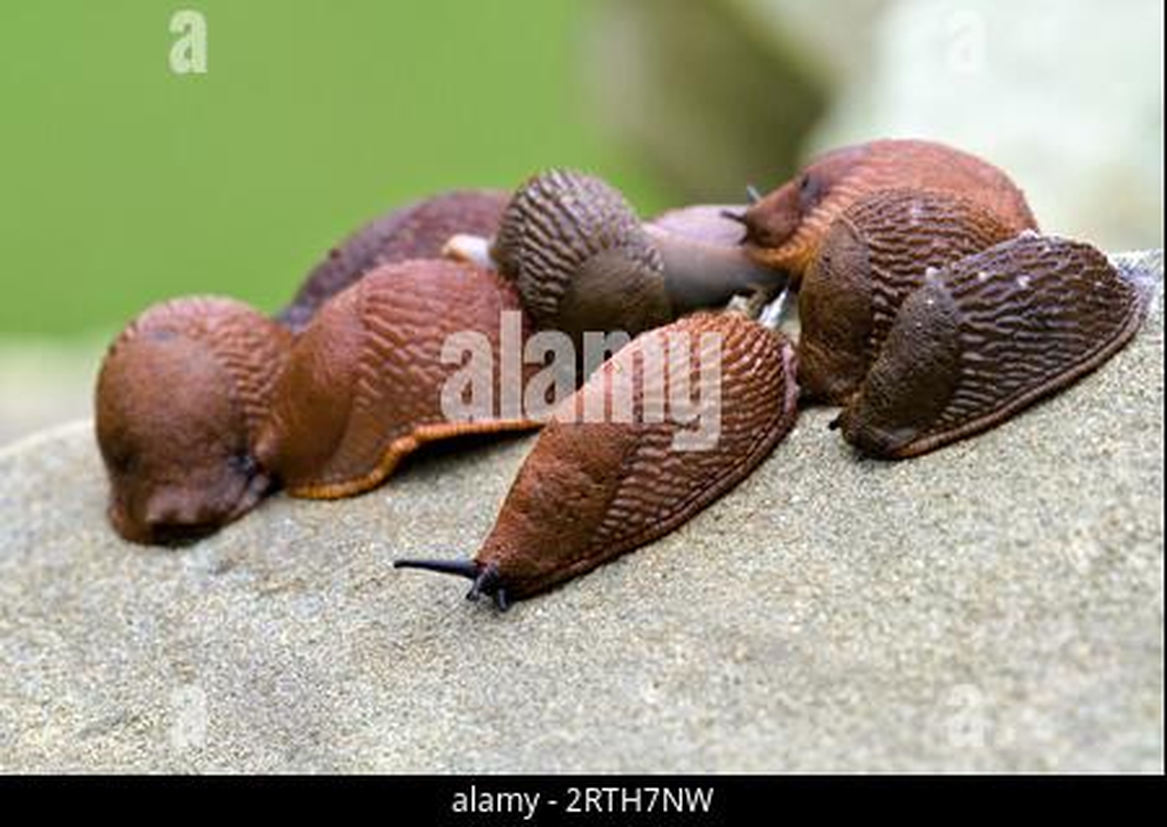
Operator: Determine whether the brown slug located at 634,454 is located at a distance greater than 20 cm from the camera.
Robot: Yes.
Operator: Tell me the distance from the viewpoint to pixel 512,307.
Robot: 51.6 cm.
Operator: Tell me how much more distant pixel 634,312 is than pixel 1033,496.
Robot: 7.6 cm.
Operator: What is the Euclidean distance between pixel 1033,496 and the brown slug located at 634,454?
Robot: 7.6 cm.
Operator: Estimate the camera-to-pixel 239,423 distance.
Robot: 53.6 cm.
